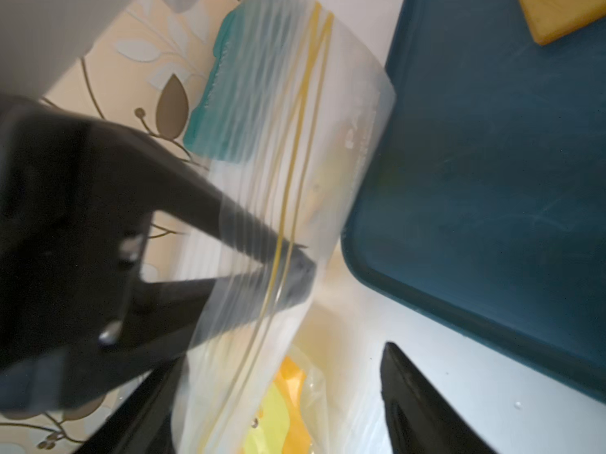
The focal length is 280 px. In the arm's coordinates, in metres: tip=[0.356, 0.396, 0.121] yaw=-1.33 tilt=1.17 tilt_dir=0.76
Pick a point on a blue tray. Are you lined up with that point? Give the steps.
Blue tray: pixel (519, 176)
Going straight down, the gripper lands at: (282, 361)
Gap right in the picture ~ 0.069 m
Gap up in the picture ~ 0.078 m
Picture right, in the arm's axes = (cos(yaw), sin(yaw)) = (cos(-1.33), sin(-1.33)) = (0.238, -0.971)
Picture up, in the arm's axes = (-sin(yaw), cos(yaw)) = (0.971, 0.238)
Move = gap right * picture right + gap up * picture up = 0.069 * (0.238, -0.971) + 0.078 * (0.971, 0.238) = (0.092, -0.048) m
Goal = tip + move = (0.356, 0.396) + (0.092, -0.048) = (0.448, 0.348) m
Distance to move = sqrt(0.092**2 + (-0.048)**2) = 0.104 m
Lined up (within 0.02 m)? 0.104 >= 0.02, so no
